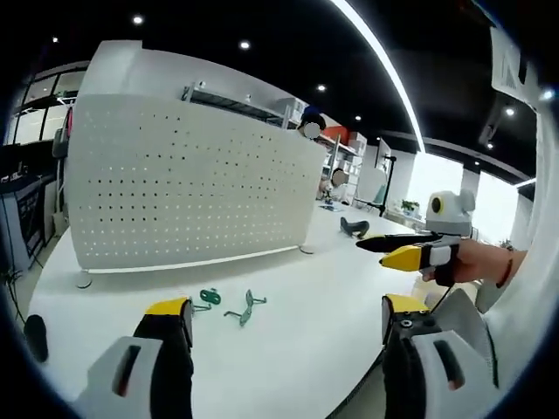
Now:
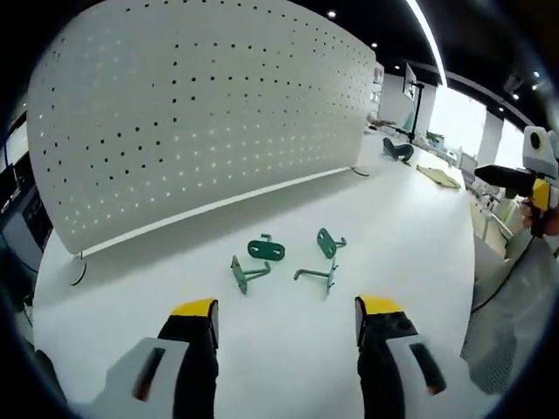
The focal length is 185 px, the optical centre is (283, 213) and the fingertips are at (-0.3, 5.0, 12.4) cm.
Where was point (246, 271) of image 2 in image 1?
[195, 305]
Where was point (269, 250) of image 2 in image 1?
[212, 297]
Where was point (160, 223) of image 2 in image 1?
[147, 268]
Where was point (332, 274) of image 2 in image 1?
[245, 316]
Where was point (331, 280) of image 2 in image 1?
[243, 319]
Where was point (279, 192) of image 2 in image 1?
[232, 262]
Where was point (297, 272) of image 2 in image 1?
[226, 312]
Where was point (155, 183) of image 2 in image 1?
[148, 232]
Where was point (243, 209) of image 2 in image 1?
[203, 271]
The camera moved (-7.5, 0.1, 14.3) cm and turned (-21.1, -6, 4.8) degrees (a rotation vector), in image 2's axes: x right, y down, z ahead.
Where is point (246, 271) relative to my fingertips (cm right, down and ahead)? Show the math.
Match in image 1: (195, 305)
Lens distortion: too large to triangulate
Depth by eye ≈ 19.5 cm
Right of the camera ≈ -4.1 cm
Down from the camera ≈ 6.4 cm
Offset = (right, down, depth) − fingertips = (-4.1, 6.4, 19.5) − (-0.3, 5.0, 12.4) = (-3.8, 1.4, 7.1) cm
Would the fingertips close on that exact spot? no
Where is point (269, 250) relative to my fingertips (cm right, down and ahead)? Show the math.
Match in image 1: (212, 297)
Lens distortion: too large to triangulate
Depth by eye ≈ 21.5 cm
Right of the camera = (x − centre x) × depth / focal length = (269 − 283) × 21.5 / 185 = -1.6 cm
Down from the camera = (y − centre y) × depth / focal length = (250 − 213) × 21.5 / 185 = 4.3 cm
Offset = (right, down, depth) − fingertips = (-1.6, 4.3, 21.5) − (-0.3, 5.0, 12.4) = (-1.3, -0.7, 9.1) cm
Would the fingertips close on that exact spot? no
